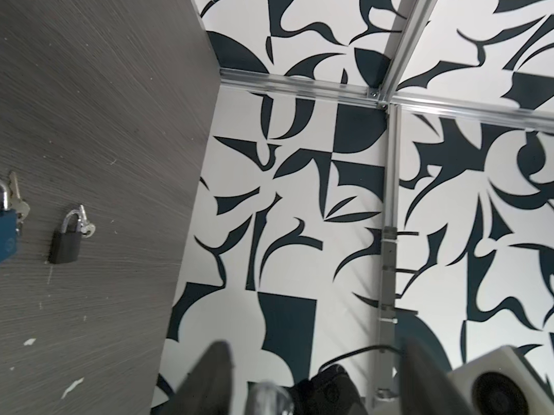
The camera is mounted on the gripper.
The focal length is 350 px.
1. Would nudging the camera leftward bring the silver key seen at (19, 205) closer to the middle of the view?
yes
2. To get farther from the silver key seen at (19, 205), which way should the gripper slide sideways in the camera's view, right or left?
right
